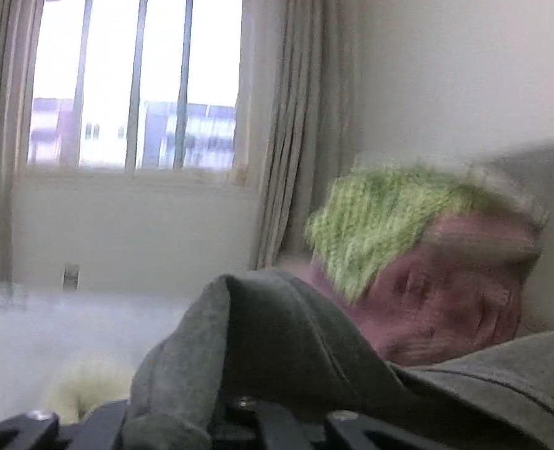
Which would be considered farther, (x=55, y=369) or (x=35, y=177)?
(x=35, y=177)

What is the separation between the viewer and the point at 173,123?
267.6 cm

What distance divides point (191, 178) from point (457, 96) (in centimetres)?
147.6

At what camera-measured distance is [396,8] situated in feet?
7.836

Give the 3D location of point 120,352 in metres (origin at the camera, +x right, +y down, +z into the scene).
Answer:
(-0.378, 0.311, 1.059)

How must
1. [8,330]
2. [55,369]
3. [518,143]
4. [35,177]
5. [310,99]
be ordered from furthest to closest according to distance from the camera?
[310,99]
[35,177]
[518,143]
[8,330]
[55,369]

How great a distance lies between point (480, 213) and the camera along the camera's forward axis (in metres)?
1.199

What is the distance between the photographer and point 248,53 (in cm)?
273.5

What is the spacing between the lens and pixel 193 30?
105.61 inches

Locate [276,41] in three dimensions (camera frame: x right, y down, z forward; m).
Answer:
(0.031, -1.137, 2.738)

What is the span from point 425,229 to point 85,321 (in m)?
1.003

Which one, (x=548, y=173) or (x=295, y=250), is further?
(x=295, y=250)

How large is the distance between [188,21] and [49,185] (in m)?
1.314

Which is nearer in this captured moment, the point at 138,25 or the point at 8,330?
the point at 8,330

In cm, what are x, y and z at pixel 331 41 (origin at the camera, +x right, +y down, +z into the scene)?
(37.2, -112.8, 272.1)

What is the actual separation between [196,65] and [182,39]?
7.34 inches

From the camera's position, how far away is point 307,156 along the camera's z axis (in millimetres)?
2627

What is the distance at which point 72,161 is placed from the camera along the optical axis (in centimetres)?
250.6

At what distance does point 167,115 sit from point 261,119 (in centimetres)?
55.0

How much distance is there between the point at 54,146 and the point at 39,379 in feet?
6.550

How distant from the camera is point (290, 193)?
2.589m

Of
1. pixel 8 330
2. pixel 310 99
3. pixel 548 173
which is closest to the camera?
pixel 8 330

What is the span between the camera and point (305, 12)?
2.696 meters
